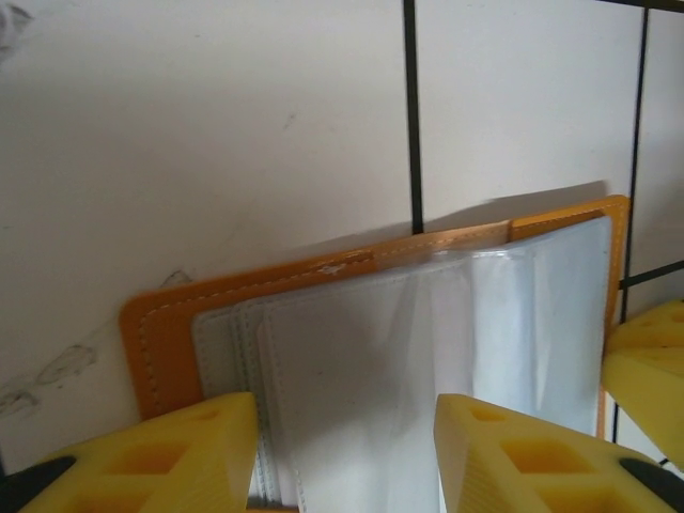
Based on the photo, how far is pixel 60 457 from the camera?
0.065m

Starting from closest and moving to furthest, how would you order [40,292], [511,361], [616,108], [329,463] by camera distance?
[40,292]
[329,463]
[511,361]
[616,108]

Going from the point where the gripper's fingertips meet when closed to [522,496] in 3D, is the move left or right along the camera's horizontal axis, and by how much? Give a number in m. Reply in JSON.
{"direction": "right", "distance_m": 0.023}

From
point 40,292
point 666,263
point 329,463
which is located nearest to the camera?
point 40,292

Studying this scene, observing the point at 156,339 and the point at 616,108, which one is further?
the point at 616,108

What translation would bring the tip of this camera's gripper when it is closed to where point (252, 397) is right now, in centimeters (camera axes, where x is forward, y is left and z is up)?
(-0.2, 2.0, 0.4)

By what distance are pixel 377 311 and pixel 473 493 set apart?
0.142ft

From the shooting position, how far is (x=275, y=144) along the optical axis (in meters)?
0.092

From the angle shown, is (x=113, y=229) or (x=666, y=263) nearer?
(x=113, y=229)

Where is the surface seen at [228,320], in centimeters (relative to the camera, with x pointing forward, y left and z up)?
(9.0, 2.4, -1.3)

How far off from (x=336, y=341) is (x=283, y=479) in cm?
3.4

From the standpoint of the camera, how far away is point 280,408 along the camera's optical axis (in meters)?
0.094

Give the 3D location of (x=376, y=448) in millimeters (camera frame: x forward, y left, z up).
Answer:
(106, -9, -48)

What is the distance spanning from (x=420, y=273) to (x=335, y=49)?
5.6 cm

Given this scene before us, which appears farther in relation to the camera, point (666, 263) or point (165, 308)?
point (666, 263)

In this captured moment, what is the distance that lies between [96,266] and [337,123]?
2.32 inches

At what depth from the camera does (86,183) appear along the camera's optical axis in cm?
7.7

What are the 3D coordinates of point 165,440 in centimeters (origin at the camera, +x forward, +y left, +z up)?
(7.2, 3.0, -3.1)

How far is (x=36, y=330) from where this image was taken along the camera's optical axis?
0.253 feet

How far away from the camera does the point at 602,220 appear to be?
13.6 centimetres

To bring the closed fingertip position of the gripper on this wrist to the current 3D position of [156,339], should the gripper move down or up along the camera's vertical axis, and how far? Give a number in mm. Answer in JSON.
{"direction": "up", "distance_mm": 18}

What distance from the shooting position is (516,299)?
119mm

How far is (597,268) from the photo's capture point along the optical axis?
0.137 metres

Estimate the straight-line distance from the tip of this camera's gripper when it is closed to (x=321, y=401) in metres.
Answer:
0.007

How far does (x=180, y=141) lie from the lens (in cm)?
8.3

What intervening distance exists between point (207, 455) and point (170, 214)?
1.81 inches
